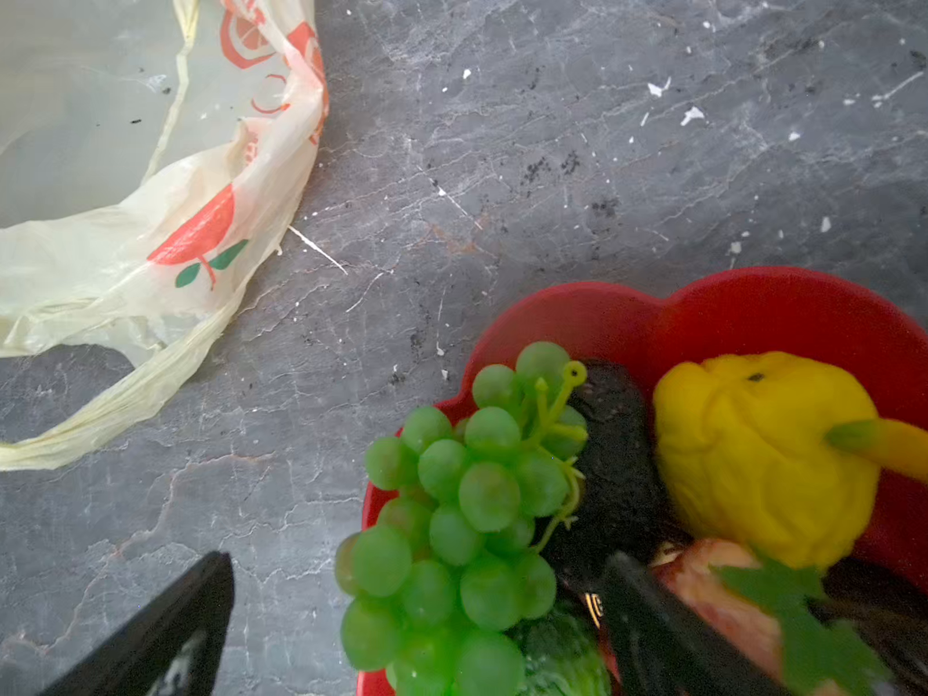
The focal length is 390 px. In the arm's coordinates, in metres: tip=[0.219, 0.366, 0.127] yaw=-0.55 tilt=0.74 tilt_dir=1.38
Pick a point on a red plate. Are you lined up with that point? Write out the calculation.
Red plate: pixel (754, 310)
Going straight down, the gripper lands at: (444, 541)
Gap right in the image: about 0.112 m
Gap up in the image: about 0.073 m
Image right, in the arm's axes = (cos(yaw), sin(yaw)) = (cos(-0.55), sin(-0.55)) = (0.853, -0.523)
Image up, in the arm's axes = (-sin(yaw), cos(yaw)) = (0.523, 0.853)
Move = gap right * image right + gap up * image up = 0.112 * (0.853, -0.523) + 0.073 * (0.523, 0.853) = (0.134, 0.004) m
Goal = tip + move = (0.219, 0.366) + (0.134, 0.004) = (0.353, 0.370) m
Length of the move = sqrt(0.134^2 + 0.004^2) = 0.134 m
Lined up (within 0.02 m)? 0.134 >= 0.02, so no
